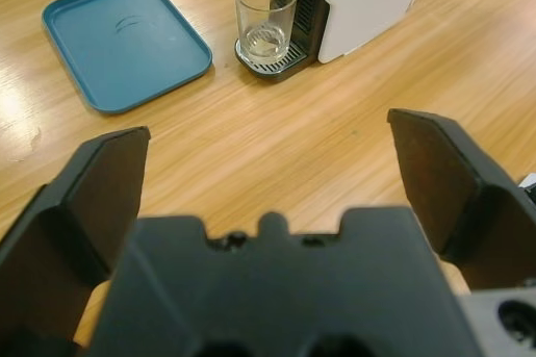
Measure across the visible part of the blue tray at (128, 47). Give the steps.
Physical span ~ 17.4 cm
Opposite edges: (67, 68), (179, 12)
Span in the image = sqrt((179 - 67)**2 + (68 - 12)**2) = 125 px
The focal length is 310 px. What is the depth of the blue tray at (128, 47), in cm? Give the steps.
Distance from the camera = focal length * physical span / span in the image = 310 * 17.4 / 125 = 43.2 cm
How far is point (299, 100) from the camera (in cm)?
40.7
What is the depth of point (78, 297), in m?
0.080
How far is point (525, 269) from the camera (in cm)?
6.4
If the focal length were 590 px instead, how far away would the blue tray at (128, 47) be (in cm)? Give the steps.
Distance from the camera = focal length * physical span / span in the image = 590 * 17.4 / 125 = 82.1 cm
